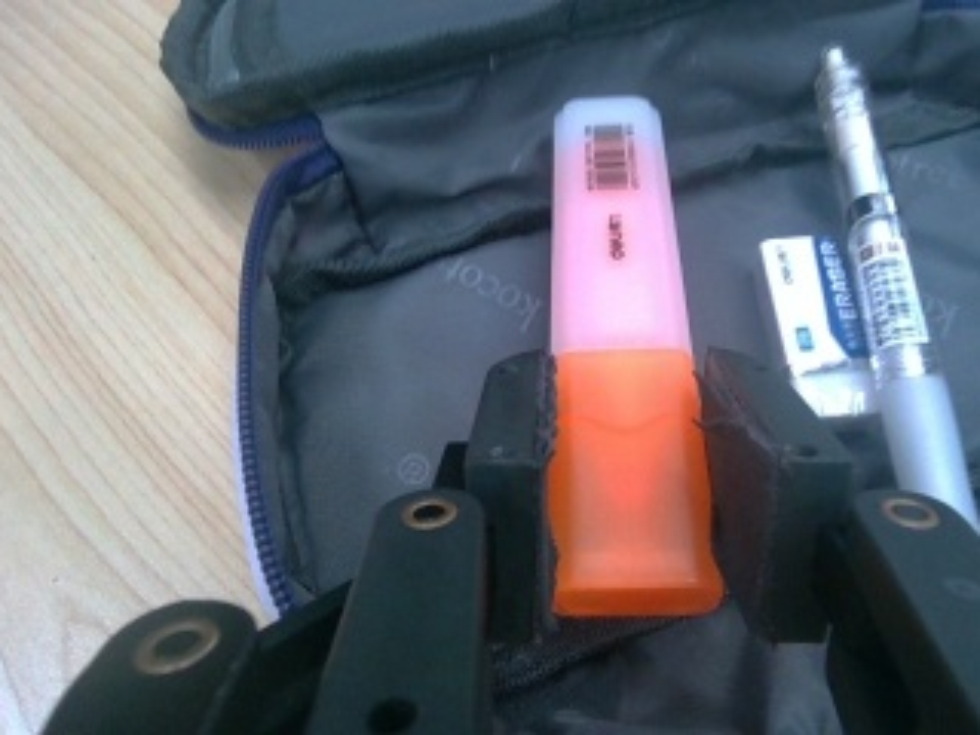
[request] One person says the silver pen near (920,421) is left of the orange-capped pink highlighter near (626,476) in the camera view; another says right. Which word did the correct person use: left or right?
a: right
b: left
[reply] a
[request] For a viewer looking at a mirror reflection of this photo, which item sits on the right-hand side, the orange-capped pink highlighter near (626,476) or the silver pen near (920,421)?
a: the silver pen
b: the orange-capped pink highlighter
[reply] b
